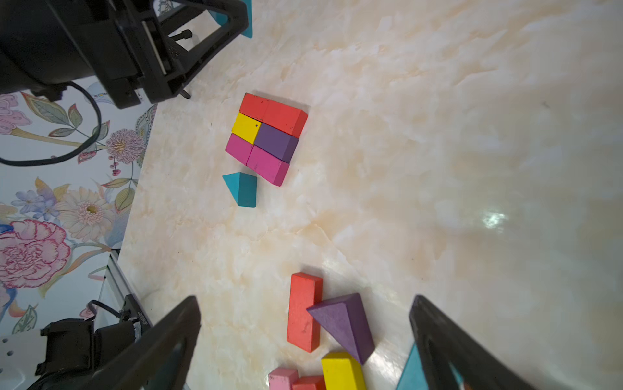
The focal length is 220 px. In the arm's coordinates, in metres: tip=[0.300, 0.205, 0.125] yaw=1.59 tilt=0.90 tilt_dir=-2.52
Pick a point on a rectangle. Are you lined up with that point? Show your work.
Rectangle: at (306, 285)
Spot straight below the gripper: (383, 279)
Offset right in the image ≈ -0.071 m
Offset up in the image ≈ -0.010 m
Image right, in the arm's axes = (cos(yaw), sin(yaw)) = (cos(1.59), sin(1.59)) = (-0.019, 1.000)
Image up, in the arm's axes = (-sin(yaw), cos(yaw)) = (-1.000, -0.019)
Move = offset right · image right + offset up · image up = -0.071 · (-0.019, 1.000) + (-0.010) · (-1.000, -0.019) = (0.011, -0.071) m
New position = tip + move = (0.300, 0.205) + (0.011, -0.071) = (0.311, 0.134) m
Distance to move = √(0.011² + (-0.071)²) = 0.072 m
Lined up (within 0.02 m)? 0.072 ≥ 0.02, so no
